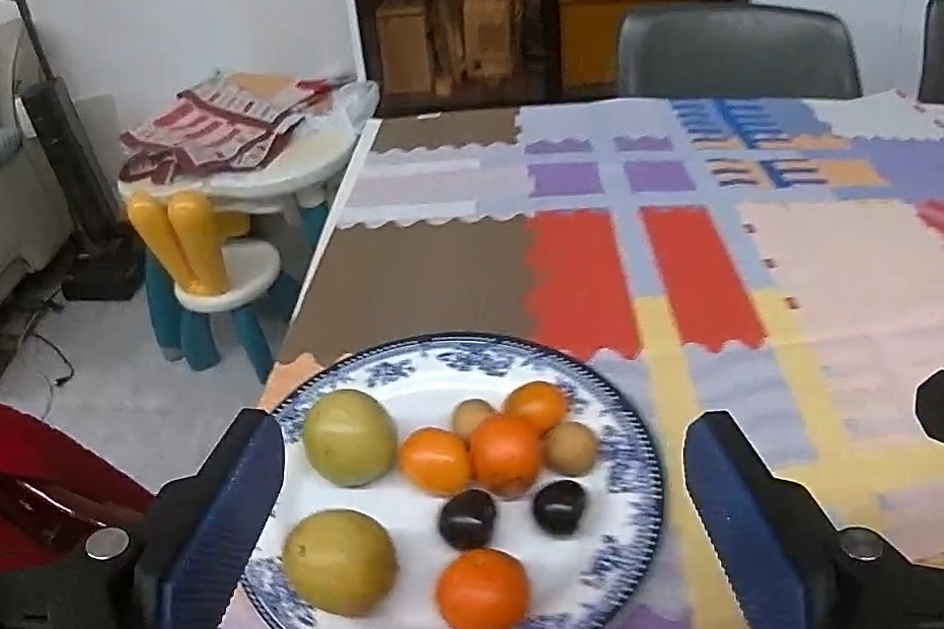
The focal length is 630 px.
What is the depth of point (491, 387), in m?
0.351
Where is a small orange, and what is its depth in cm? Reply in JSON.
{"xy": [482, 592], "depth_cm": 22.0}
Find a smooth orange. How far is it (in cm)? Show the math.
Location: (504, 445)
Endpoints: (469, 457), (542, 457)
Size in the image = 542 - 469 = 73 px
Physical size ~ 3.4 cm
Distance = focal length * physical size / size in the image = 630 * 3.4 / 73 = 29.3 cm
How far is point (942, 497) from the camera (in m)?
0.250
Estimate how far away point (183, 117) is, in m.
1.387
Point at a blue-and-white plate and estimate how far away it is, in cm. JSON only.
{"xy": [583, 578], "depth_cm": 24.4}
